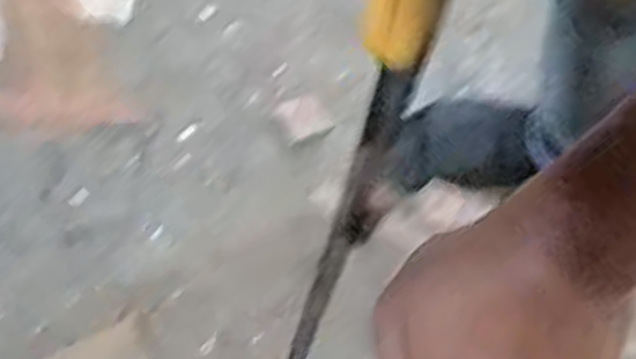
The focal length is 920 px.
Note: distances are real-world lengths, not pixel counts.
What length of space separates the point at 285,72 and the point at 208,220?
0.731ft

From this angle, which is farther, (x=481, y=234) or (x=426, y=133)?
(x=426, y=133)

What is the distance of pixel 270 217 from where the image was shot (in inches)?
45.15

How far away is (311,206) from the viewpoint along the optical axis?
45.43 inches

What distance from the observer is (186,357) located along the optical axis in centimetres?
108.7

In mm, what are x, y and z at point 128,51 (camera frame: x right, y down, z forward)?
(-249, -169, 1199)

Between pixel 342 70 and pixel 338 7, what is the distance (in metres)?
0.09

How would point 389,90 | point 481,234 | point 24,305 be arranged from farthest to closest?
1. point 389,90
2. point 24,305
3. point 481,234

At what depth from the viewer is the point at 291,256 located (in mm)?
1135

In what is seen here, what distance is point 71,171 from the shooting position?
1138mm

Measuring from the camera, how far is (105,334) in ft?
3.53

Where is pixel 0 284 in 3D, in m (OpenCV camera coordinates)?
(-0.379, 0.125, 1.093)

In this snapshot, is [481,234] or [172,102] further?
[172,102]

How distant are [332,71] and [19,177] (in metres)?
0.42

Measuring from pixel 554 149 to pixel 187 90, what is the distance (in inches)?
18.44

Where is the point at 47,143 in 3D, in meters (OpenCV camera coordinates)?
(-0.341, -0.046, 1.150)

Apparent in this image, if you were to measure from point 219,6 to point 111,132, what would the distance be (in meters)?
0.23

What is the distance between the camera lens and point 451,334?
34.0 centimetres

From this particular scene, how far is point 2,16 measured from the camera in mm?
1205

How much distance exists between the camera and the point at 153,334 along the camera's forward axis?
1091 millimetres

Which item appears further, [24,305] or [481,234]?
[24,305]

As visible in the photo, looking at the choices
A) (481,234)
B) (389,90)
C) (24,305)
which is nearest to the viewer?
(481,234)

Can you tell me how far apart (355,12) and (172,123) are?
29.0cm
